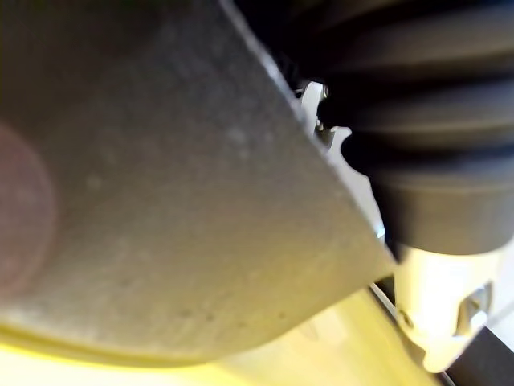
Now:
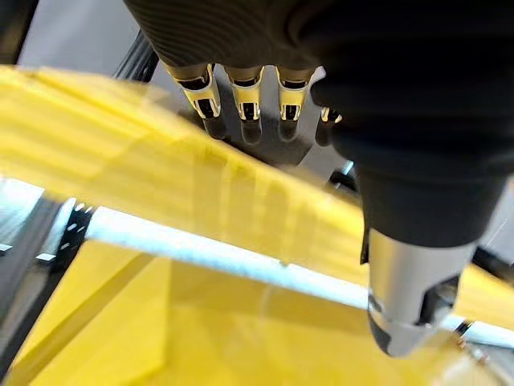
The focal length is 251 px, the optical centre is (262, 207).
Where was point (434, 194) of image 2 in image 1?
on the gripper
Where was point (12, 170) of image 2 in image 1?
out of view
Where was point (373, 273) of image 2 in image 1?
on the gripper
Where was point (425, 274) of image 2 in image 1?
moved
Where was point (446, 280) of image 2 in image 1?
on the gripper
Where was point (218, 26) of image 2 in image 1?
moved
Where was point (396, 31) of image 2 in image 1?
on the gripper
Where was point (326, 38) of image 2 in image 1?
on the gripper
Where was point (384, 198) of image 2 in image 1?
on the gripper
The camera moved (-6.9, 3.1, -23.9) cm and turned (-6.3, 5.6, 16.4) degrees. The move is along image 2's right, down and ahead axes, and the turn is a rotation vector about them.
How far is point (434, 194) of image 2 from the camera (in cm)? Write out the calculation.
Match in image 1: it moves with the camera, so can't triangulate
Estimated depth ≈ 5.4 cm
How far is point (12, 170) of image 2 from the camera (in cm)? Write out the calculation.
Match in image 1: out of view, so can't triangulate
Estimated depth ≈ 13.1 cm
